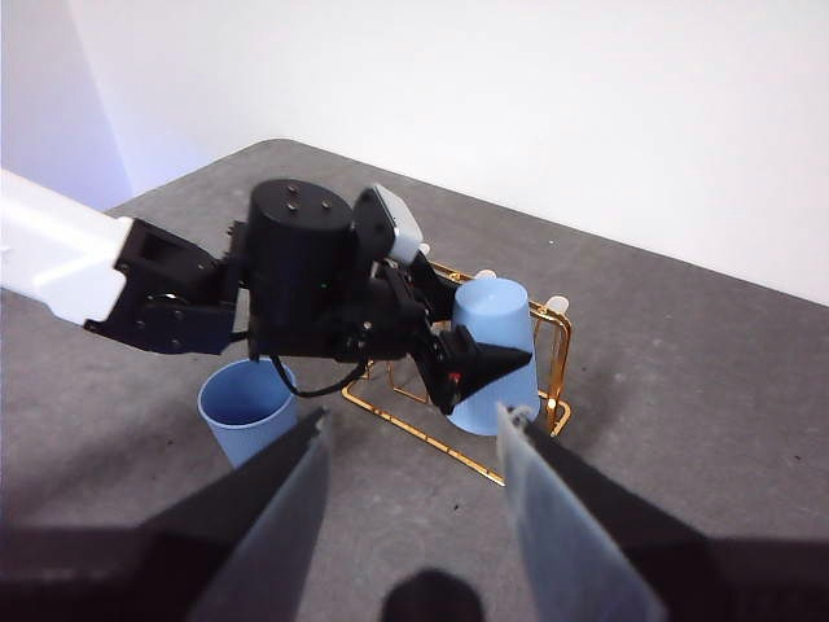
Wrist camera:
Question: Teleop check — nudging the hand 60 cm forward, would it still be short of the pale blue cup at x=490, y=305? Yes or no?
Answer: No

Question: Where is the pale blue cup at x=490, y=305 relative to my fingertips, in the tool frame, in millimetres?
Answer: Right: 47 mm, down: 75 mm, forward: 271 mm

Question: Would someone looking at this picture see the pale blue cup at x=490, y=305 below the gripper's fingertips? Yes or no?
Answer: No

